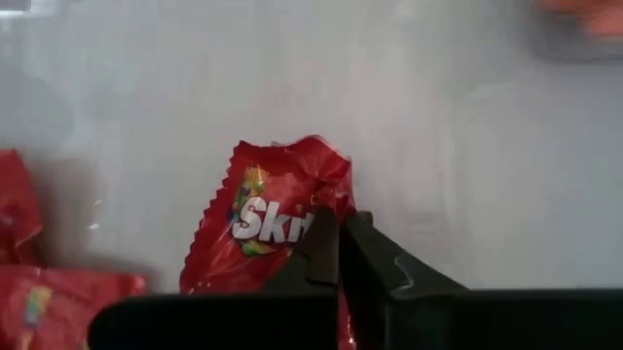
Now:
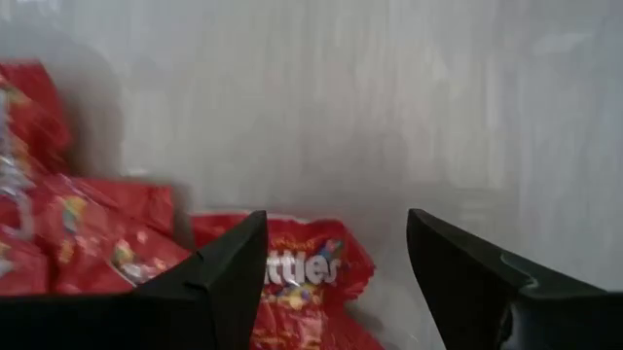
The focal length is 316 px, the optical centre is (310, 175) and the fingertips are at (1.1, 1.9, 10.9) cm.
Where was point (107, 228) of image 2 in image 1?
[74, 322]
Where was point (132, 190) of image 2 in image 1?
[104, 279]
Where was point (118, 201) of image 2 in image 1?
[88, 292]
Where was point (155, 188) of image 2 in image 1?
[128, 277]
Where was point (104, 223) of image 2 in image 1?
[71, 316]
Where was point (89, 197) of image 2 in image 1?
[55, 289]
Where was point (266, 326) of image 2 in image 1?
out of view
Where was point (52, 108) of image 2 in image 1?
[24, 197]
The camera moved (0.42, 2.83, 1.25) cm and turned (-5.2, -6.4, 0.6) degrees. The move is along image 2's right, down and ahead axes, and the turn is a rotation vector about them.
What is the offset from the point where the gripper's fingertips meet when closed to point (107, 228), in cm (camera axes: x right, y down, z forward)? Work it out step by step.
Match in image 1: (74, 322)
Lens distortion: small
Without the rotation = (74, 322) rotated by (5.2, 6.4, -0.6) degrees = (133, 282)
Parallax in y = 282 − 228 = 54 px
Pixels from centre = 282 − 175 = 107 px
Depth = (focal length × move down − pixels from centre × move ahead) ÷ parallax = (316 × 2.83 − 107 × 1.25) ÷ 54 = (894.28 − 133.75) ÷ 54 = 760.53 ÷ 54 = 14.1 cm
Right of the camera = (x − centre x) × depth ÷ focal length = (107 − 310) × 14.1 ÷ 316 = -9.1 cm
Down from the camera = (y − centre y) × depth ÷ focal length = (228 − 175) × 14.1 ÷ 316 = 2.4 cm
Offset = (right, down, depth) − fingertips = (-9.1, 2.4, 14.1) − (1.1, 1.9, 10.9) = (-10.2, 0.5, 3.2) cm
Between the fingers? no
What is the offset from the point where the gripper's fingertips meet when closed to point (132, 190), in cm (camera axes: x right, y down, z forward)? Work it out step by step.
Match in image 1: (104, 279)
Lens distortion: small
Without the rotation = (104, 279) rotated by (5.2, 6.4, -0.6) degrees = (156, 245)
Parallax in y = 245 − 190 = 55 px
Pixels from centre = 245 − 175 = 70 px
Depth = (focal length × move down − pixels from centre × move ahead) ÷ parallax = (316 × 2.83 − 70 × 1.25) ÷ 55 = (894.28 − 87.5) ÷ 55 = 806.78 ÷ 55 = 14.7 cm
Right of the camera = (x − centre x) × depth ÷ focal length = (132 − 310) × 14.7 ÷ 316 = -8.3 cm
Down from the camera = (y − centre y) × depth ÷ focal length = (190 − 175) × 14.7 ÷ 316 = 0.7 cm
Offset = (right, down, depth) − fingertips = (-8.3, 0.7, 14.7) − (1.1, 1.9, 10.9) = (-9.4, -1.2, 3.8) cm
Between the fingers? no
